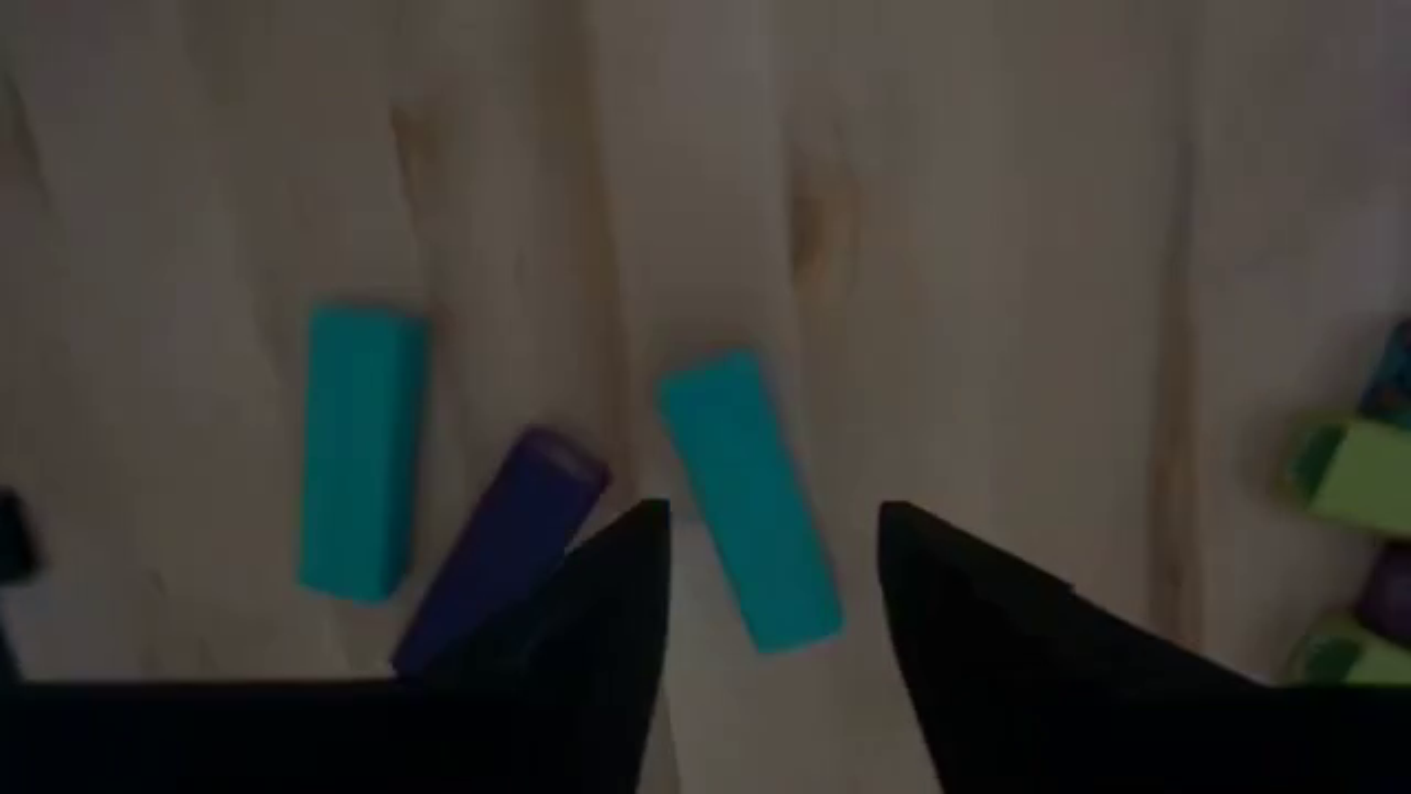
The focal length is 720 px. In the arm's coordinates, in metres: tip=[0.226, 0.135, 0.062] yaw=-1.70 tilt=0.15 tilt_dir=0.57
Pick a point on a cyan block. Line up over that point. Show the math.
Cyan block: at (750, 497)
Spot straight below the gripper: (782, 416)
Gap right in the image ~ -0.008 m
Gap up in the image ~ -0.019 m
Image right, in the arm's axes = (cos(yaw), sin(yaw)) = (cos(-1.70), sin(-1.70)) = (-0.129, -0.992)
Image up, in the arm's axes = (-sin(yaw), cos(yaw)) = (0.992, -0.129)
Move = gap right * image right + gap up * image up = -0.008 * (-0.129, -0.992) + (-0.019) * (0.992, -0.129) = (-0.018, 0.010) m
New position = tip + move = (0.226, 0.135) + (-0.018, 0.010) = (0.208, 0.145) m
Distance to move = sqrt((-0.018)**2 + 0.010**2) = 0.021 m
Lined up before moving (within 0.02 m)? 0.021 >= 0.02, so no
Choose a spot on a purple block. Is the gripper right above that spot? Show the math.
Purple block: at (505, 543)
Spot straight below the gripper: (782, 416)
Gap right in the image ~ -0.068 m
Gap up in the image ~ -0.034 m
Image right, in the arm's axes = (cos(yaw), sin(yaw)) = (cos(-1.70), sin(-1.70)) = (-0.129, -0.992)
Image up, in the arm's axes = (-sin(yaw), cos(yaw)) = (0.992, -0.129)
Move = gap right * image right + gap up * image up = -0.068 * (-0.129, -0.992) + (-0.034) * (0.992, -0.129) = (-0.025, 0.072) m
New position = tip + move = (0.226, 0.135) + (-0.025, 0.072) = (0.201, 0.207) m
Distance to move = sqrt((-0.025)**2 + 0.072**2) = 0.076 m
Lined up (within 0.02 m)? 0.076 >= 0.02, so no
